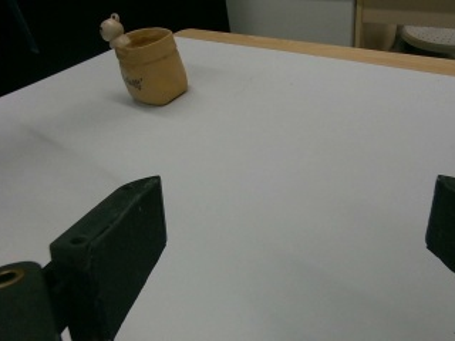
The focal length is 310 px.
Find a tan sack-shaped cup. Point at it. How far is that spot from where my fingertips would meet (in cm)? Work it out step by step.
Where the fingertips would meet: at (292, 194), depth ≈ 11.2 cm
Tan sack-shaped cup: at (152, 70), depth ≈ 36.8 cm
Ahead = object depth − fingertip depth = 36.8 − 11.2 = 25.6 cm
Right of the fingertips ≈ -14.6 cm
Down from the fingertips ≈ -12.9 cm
Straight-line distance = √(ahead² + right² + down²) = √(25.6² + (-14.6)² + (-12.9)²) = 32.2 cm
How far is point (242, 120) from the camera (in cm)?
34.8
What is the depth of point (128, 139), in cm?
34.7
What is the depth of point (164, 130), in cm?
35.3
